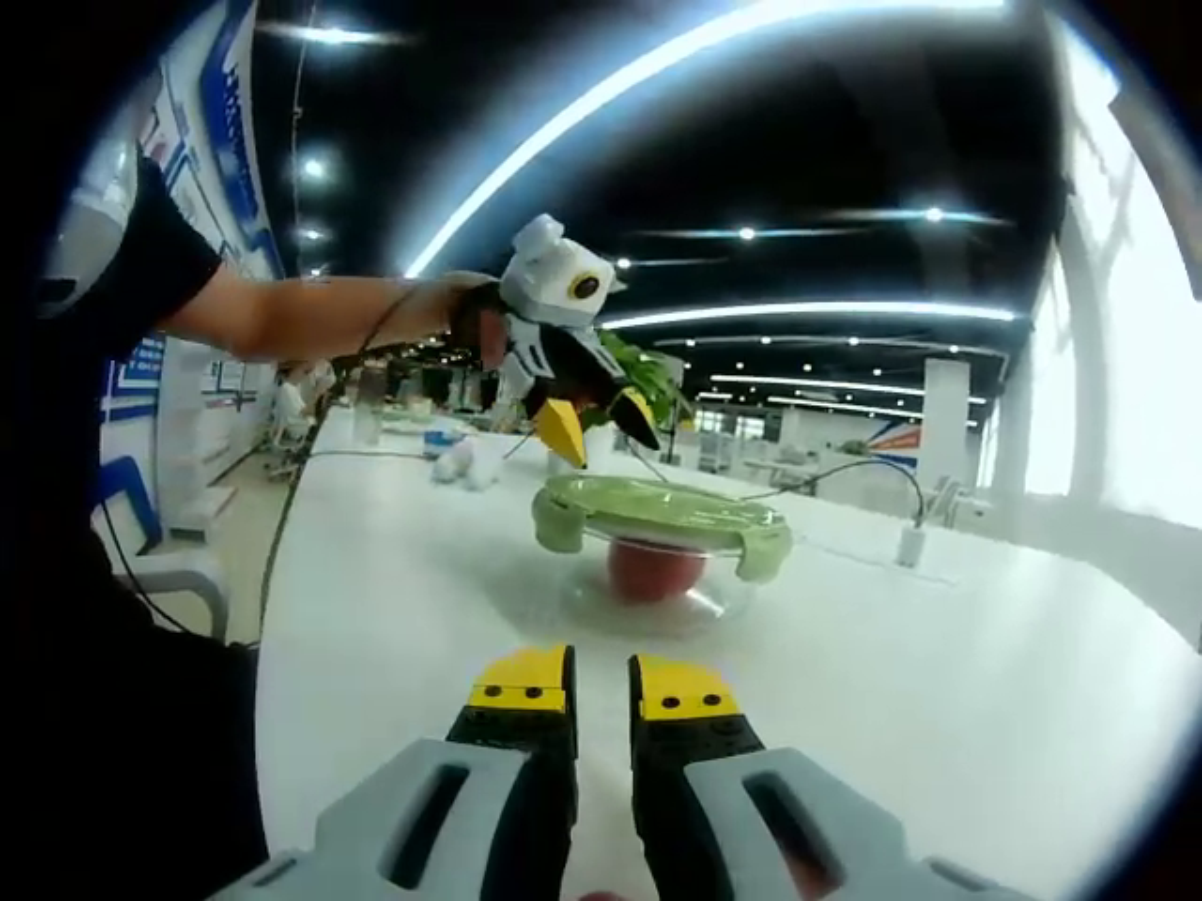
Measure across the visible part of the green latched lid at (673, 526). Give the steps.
Physical span ≈ 16.0 cm
Edge pixels: (532, 505), (792, 544)
Apparent span = √((792 − 532)² + (544 − 505)²) = 263 px
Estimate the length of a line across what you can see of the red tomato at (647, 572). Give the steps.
Physical span ≈ 6.6 cm
Edge pixels: (609, 572), (701, 572)
Apparent span = 701 − 609 = 92 px
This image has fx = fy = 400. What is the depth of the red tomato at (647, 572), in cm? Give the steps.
Depth = focal length × physical span ÷ apparent span = 400 × 6.6 ÷ 92 = 28.7 cm
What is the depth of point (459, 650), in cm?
16.9
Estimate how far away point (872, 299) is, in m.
3.459
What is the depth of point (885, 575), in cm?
37.6
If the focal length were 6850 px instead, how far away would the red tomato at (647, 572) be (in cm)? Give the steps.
Depth = focal length × physical span ÷ apparent span = 6850 × 6.6 ÷ 92 = 491.4 cm
